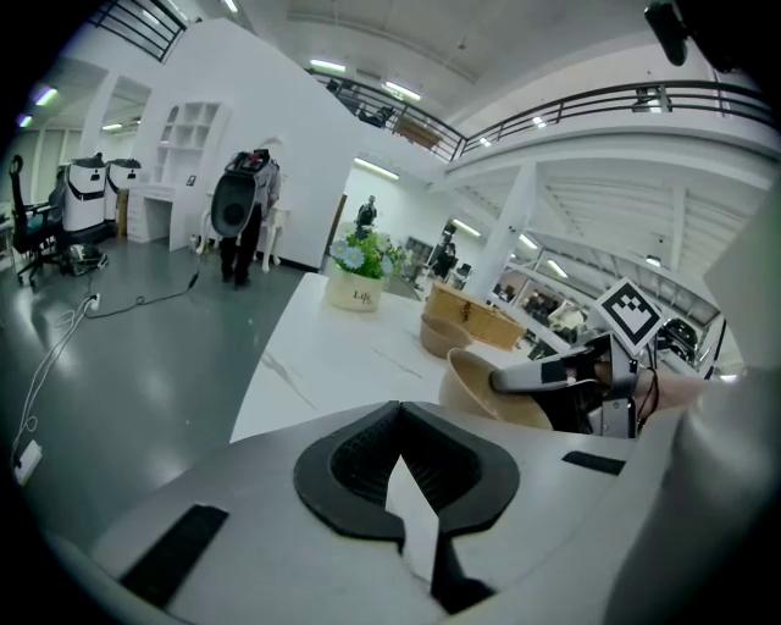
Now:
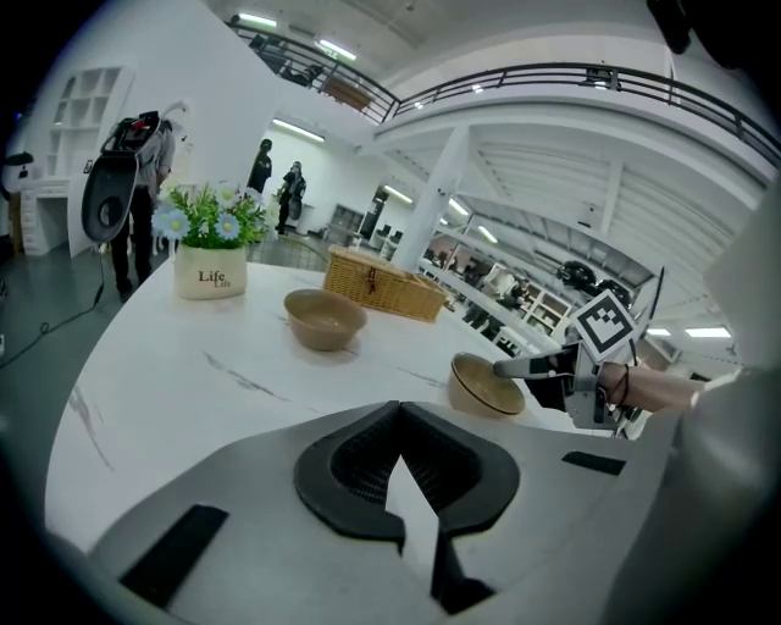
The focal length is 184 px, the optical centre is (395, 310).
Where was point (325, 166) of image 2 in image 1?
[398, 201]
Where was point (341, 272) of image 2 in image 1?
[443, 304]
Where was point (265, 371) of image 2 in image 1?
[413, 363]
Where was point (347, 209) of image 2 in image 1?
[417, 241]
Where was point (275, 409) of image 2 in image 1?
[426, 386]
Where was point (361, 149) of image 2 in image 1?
[432, 186]
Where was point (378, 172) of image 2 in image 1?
[448, 207]
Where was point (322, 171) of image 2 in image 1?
[396, 205]
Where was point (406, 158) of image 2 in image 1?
[475, 193]
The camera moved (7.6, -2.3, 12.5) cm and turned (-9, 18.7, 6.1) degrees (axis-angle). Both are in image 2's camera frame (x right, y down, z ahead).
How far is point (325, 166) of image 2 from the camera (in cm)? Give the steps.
Same point in image 1: (398, 201)
Lens distortion: too large to triangulate
Depth by eye ≈ 336.5 cm
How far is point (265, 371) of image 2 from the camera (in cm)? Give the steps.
Same point in image 1: (413, 363)
Lens distortion: too large to triangulate
Depth by eye ≈ 16.4 cm
